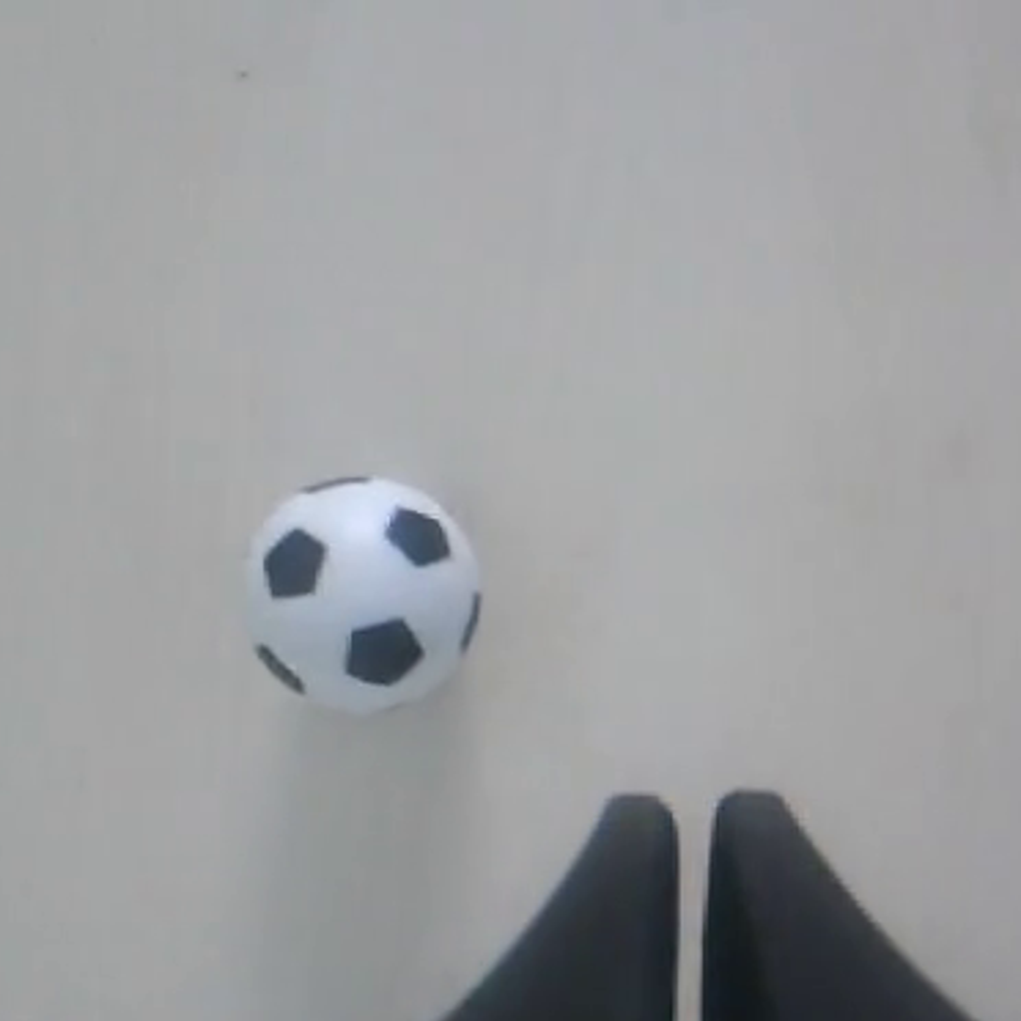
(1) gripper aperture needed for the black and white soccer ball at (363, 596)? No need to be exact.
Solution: 3 cm
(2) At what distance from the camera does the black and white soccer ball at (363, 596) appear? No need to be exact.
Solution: 18 cm
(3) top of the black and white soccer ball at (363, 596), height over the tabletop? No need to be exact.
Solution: 3 cm
